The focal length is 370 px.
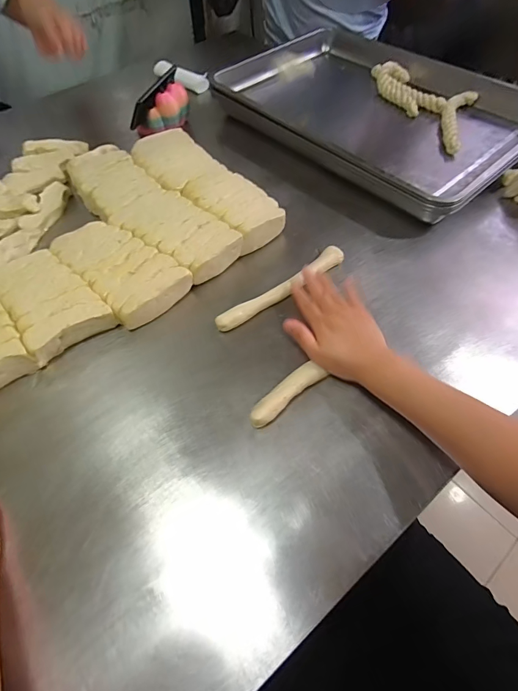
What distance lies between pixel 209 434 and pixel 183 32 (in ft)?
5.703

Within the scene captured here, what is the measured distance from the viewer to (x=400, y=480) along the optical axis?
0.395m

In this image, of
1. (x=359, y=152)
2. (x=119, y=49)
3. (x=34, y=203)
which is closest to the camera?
(x=34, y=203)

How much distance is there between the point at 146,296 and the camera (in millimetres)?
495

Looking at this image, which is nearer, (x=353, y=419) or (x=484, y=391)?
(x=353, y=419)

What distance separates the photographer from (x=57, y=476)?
0.410 meters

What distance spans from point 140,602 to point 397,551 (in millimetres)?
323

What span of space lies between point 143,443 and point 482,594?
0.467 m

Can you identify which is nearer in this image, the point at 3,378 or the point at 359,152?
the point at 3,378

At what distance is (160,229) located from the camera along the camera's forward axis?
55.2 cm

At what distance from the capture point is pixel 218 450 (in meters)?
0.415

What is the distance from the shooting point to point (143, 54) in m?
1.462

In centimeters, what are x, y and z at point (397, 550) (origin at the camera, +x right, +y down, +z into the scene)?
(18.1, 26.6, 48.1)

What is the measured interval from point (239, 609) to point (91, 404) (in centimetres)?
27.7

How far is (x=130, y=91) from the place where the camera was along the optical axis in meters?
1.182

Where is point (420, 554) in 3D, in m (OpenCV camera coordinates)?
(0.210, 0.271, 0.480)

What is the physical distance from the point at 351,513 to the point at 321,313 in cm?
23.0

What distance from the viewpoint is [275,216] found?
1.889ft

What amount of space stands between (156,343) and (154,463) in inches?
6.45

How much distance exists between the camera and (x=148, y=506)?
38.4cm

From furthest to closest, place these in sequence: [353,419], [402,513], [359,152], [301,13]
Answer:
1. [301,13]
2. [359,152]
3. [353,419]
4. [402,513]

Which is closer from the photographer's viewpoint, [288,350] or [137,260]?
[288,350]

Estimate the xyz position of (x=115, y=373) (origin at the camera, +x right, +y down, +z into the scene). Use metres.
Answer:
(-0.185, 0.036, 0.476)
